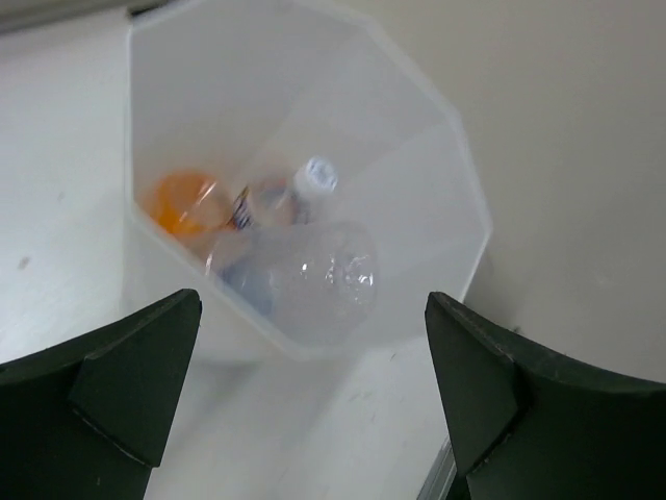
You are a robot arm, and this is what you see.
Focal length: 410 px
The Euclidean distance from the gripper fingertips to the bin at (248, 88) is 19.4 cm.
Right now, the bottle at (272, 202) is 19.0 cm from the gripper tips.
